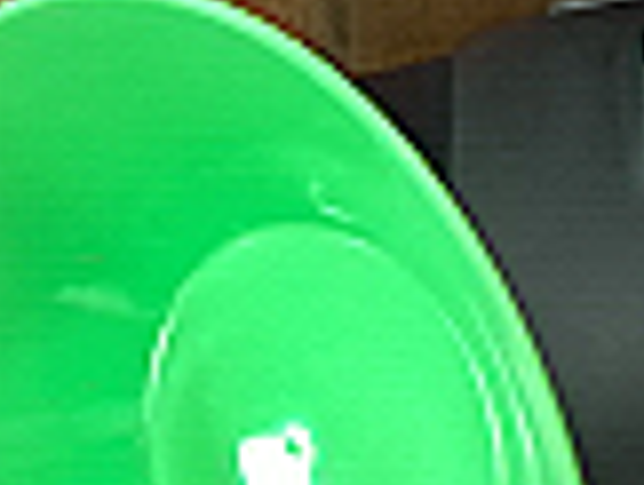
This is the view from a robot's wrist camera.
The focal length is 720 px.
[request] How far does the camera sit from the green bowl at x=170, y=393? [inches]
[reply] 7.7
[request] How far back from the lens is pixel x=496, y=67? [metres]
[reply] 0.497
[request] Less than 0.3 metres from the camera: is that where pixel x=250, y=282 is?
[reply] Yep.
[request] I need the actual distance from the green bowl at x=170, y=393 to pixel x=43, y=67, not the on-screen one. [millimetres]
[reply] 85
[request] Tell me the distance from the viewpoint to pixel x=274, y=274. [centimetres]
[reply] 17.9
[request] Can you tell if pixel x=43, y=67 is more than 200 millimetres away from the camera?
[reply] Nope.
